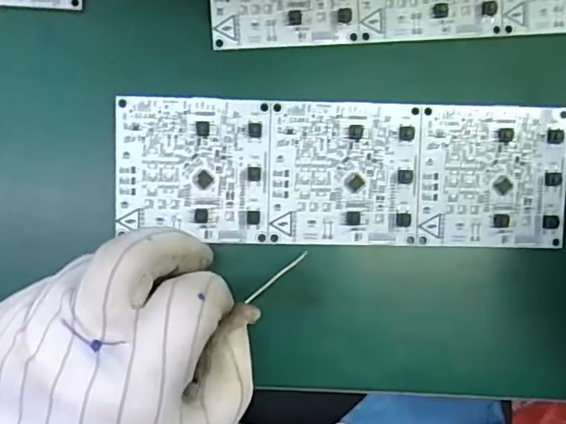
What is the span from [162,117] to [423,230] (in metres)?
0.134

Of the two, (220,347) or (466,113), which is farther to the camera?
(466,113)

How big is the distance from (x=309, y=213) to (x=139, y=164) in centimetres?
8.2

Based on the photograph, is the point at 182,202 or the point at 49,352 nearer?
the point at 49,352

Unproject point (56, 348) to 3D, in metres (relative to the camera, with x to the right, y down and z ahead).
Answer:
(-0.078, 0.047, 0.185)

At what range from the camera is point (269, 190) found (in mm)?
254

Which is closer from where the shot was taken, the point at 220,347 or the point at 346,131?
the point at 220,347

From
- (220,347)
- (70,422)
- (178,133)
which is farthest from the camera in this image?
(178,133)

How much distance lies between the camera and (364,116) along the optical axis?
254mm

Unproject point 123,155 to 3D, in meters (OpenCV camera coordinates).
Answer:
(-0.074, -0.026, 0.248)

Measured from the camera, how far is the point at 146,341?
0.185m

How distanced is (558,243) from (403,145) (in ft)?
0.292

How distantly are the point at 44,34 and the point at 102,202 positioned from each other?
3.38 inches

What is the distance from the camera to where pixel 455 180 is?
25.8 cm

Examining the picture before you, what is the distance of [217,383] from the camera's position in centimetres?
21.0

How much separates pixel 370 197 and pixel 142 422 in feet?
0.457

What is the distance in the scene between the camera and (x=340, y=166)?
10.03 inches

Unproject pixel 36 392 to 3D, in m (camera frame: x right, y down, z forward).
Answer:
(-0.084, 0.061, 0.184)

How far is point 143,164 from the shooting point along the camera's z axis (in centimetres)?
24.9

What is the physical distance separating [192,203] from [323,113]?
0.074 metres

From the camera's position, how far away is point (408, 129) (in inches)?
9.92

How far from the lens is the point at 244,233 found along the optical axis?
254 mm

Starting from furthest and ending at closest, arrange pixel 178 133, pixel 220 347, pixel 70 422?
pixel 178 133 > pixel 220 347 > pixel 70 422
